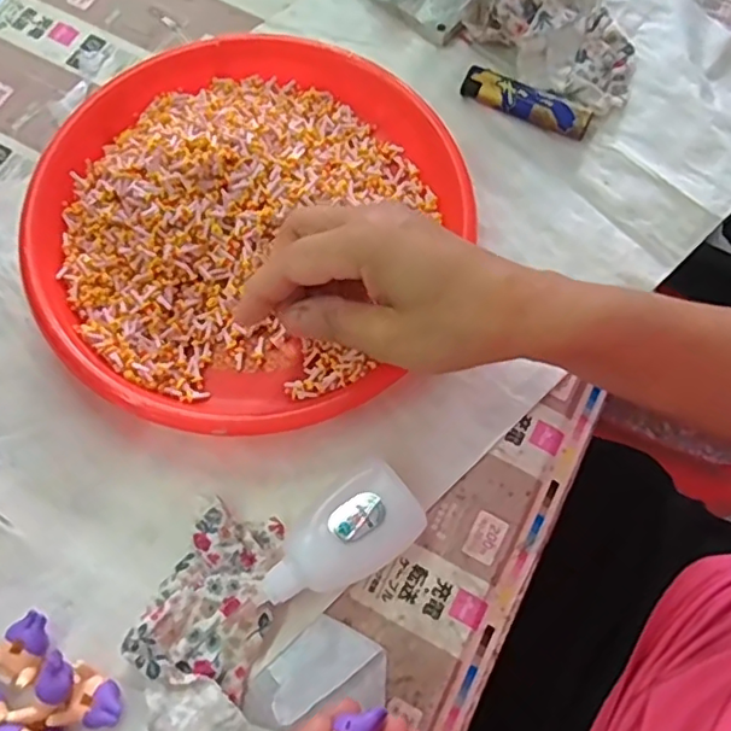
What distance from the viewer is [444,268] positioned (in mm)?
281

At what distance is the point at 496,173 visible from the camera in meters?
0.41

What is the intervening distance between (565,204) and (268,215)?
6.89 inches

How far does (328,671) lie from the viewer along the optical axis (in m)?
0.32

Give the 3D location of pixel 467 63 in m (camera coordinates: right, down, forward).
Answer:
(0.065, -0.192, 0.435)

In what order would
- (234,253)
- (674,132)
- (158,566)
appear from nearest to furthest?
1. (158,566)
2. (234,253)
3. (674,132)

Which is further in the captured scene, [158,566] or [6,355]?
[6,355]

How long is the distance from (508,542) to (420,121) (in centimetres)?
23.8

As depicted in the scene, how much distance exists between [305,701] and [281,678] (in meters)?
0.01

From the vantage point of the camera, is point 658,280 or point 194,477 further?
point 658,280

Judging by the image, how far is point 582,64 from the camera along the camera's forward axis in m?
0.42

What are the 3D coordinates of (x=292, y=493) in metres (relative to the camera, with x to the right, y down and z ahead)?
(-0.037, 0.065, 0.345)

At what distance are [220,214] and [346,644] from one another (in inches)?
8.93

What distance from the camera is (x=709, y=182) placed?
40.2 centimetres

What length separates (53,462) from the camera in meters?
0.35

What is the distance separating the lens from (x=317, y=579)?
0.31 meters

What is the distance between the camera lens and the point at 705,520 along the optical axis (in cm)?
48.0

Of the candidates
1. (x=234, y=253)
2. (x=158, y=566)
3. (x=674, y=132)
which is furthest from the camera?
(x=674, y=132)

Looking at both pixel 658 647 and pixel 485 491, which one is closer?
pixel 485 491

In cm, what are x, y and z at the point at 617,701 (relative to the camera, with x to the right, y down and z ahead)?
(14.1, 18.8, 38.3)

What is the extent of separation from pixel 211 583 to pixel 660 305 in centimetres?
24.4

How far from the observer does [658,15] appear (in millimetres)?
443

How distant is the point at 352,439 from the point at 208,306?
0.10 m
